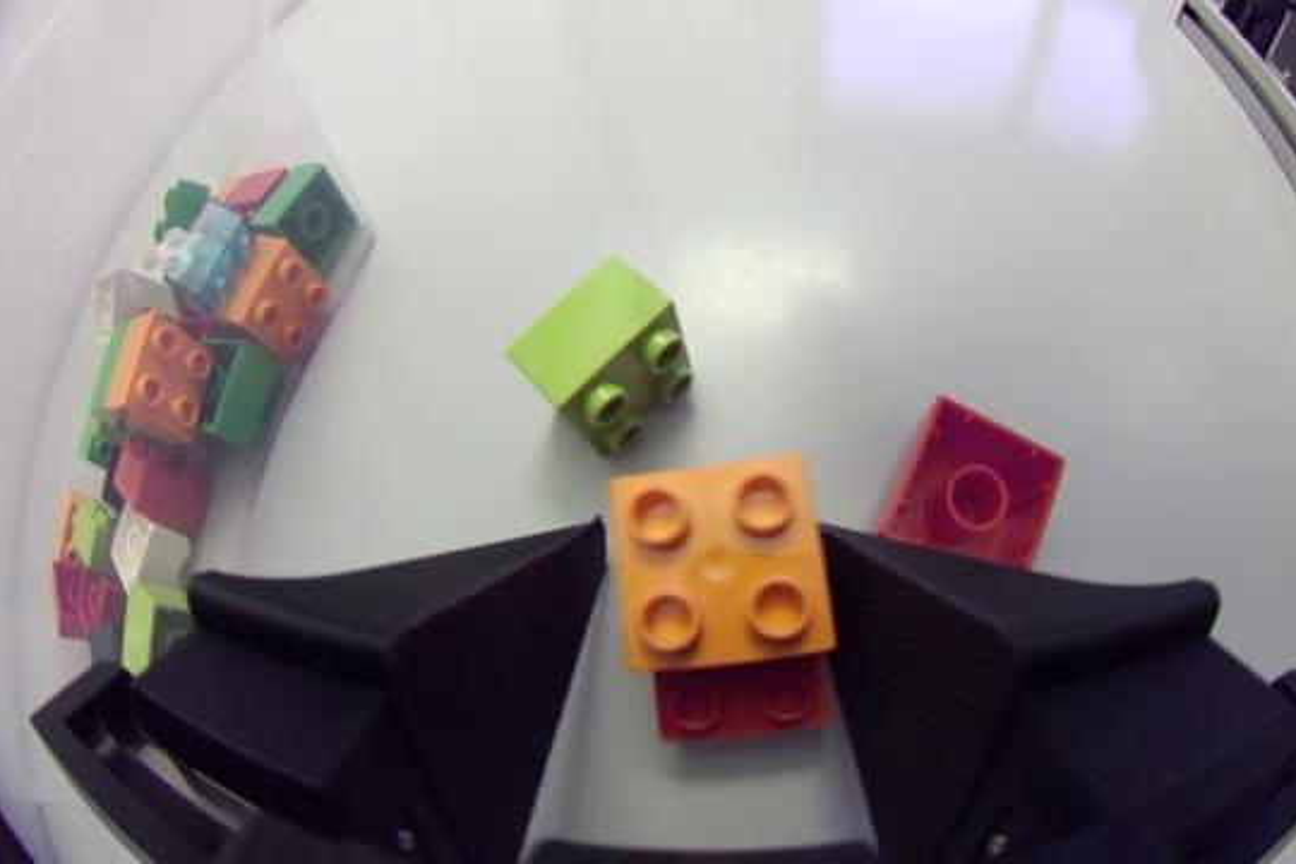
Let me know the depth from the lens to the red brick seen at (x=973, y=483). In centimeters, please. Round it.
~10cm
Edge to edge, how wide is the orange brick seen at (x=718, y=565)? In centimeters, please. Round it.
~3cm
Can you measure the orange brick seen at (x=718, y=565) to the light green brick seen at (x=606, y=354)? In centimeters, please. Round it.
~5cm
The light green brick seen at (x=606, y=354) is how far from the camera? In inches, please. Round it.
~4in
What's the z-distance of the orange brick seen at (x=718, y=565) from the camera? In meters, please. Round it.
~0.08m
